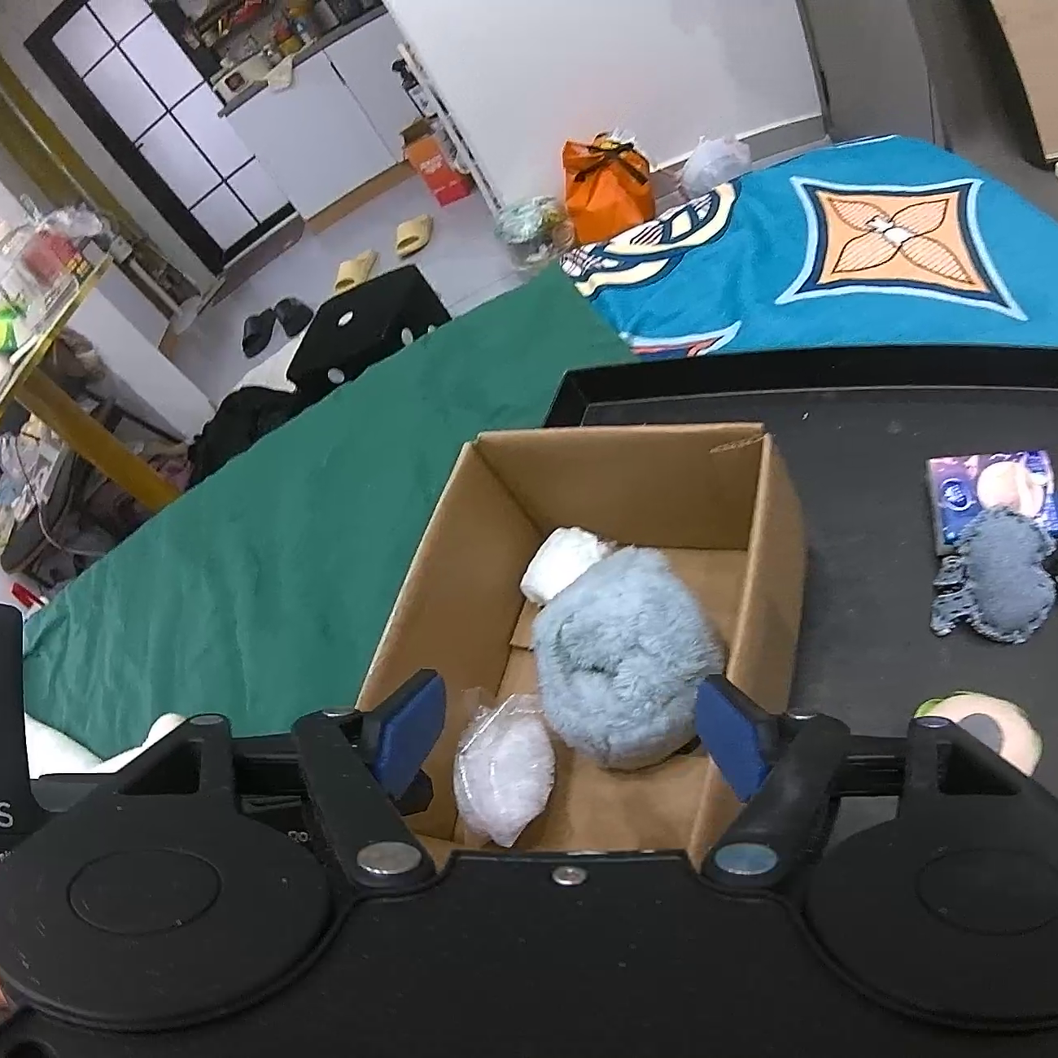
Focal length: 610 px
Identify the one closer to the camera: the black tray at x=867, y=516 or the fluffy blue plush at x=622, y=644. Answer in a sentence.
Measured from the camera, the closer of the black tray at x=867, y=516 and the fluffy blue plush at x=622, y=644 is the fluffy blue plush.

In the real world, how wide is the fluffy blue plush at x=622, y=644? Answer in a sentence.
The fluffy blue plush at x=622, y=644 has a width of 8 cm.

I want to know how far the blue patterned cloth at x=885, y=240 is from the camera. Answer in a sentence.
The camera sees the blue patterned cloth at x=885, y=240 at a depth of 39 cm.

